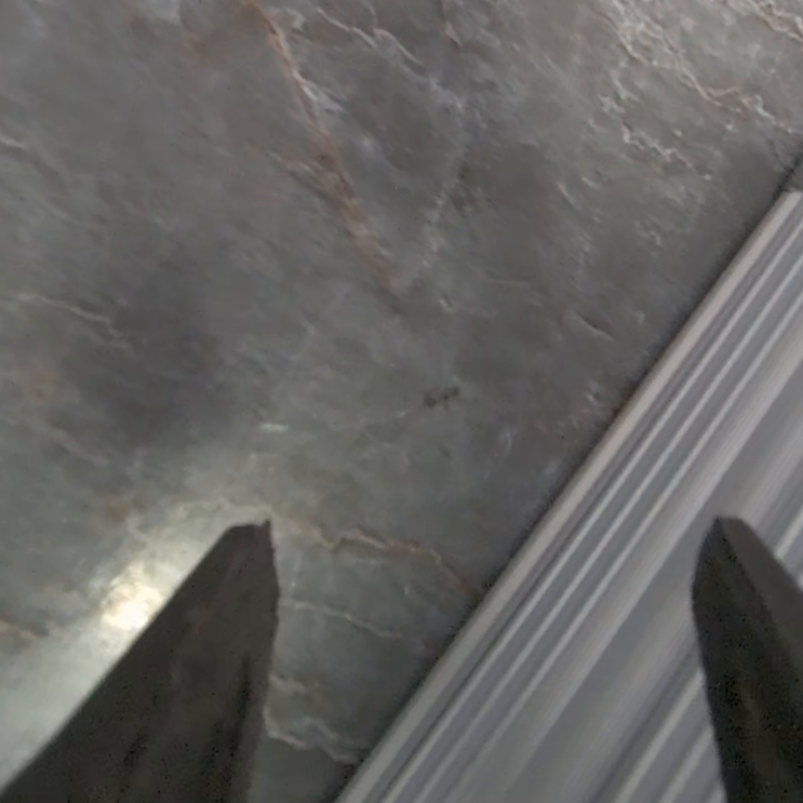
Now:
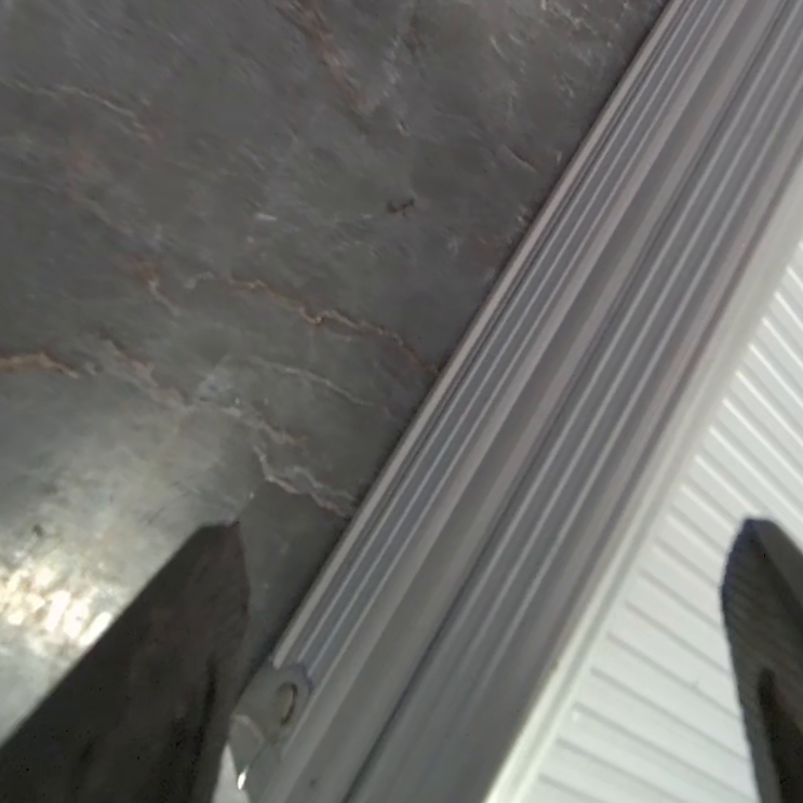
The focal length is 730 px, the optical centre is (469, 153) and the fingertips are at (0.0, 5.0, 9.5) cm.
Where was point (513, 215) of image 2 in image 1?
[583, 395]
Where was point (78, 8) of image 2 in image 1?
[39, 197]
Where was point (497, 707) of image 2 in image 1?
out of view
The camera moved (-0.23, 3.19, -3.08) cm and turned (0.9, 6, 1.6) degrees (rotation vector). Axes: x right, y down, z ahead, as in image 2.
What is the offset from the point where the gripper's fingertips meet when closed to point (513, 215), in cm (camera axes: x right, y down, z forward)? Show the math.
Same point in image 1: (583, 395)
Lens distortion: small
Corrected for the turn = (583, 395) rotated by (-0.9, -6, -1.6) degrees = (513, 403)
Disparity in y = 403 - 215 = 188 px
Pixels from centre = 403 - 153 = 250 px
Depth = (focal length × move down - pixels from centre × move ahead) / disparity = (730 × 3.19 - 250 × (-3.08)) / 188 = (2328.7 - (-770)) / 188 = 3098.7 / 188 = 16.5 cm
Right of the camera = (x - centre x) × depth / focal length = (513 - 469) × 16.5 / 730 = 1.0 cm
Down from the camera = (y - centre y) × depth / focal length = (215 - 153) × 16.5 / 730 = 1.4 cm
From the fingertips = (right, down, depth) - fingertips = (1.0, 1.4, 16.5) - (0.0, 5.0, 9.5) = (1.0, -3.6, 7.0) cm
Between the fingers? no
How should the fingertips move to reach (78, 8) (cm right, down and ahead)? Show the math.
Same point in image 1: (39, 197)
Lens distortion: small
Corrected for the turn = (39, 197) rotated by (-0.9, -6, -1.6) degrees = (-70, 226)
Disparity in y = 226 - 8 = 218 px
Pixels from centre = 226 - 153 = 73 px
Depth = (focal length × move down - pixels from centre × move ahead) / disparity = (730 × 3.19 - 73 × (-3.08)) / 218 = (2328.7 - (-224.84)) / 218 = 2553.54 / 218 = 11.7 cm
Right of the camera = (x - centre x) × depth / focal length = (78 - 469) × 11.7 / 730 = -6.3 cm
Down from the camera = (y - centre y) × depth / focal length = (8 - 153) × 11.7 / 730 = -2.3 cm
From the fingertips = (right, down, depth) - fingertips = (-6.3, -2.3, 11.7) - (0.0, 5.0, 9.5) = (-6.3, -7.3, 2.2) cm
Between the fingers? no
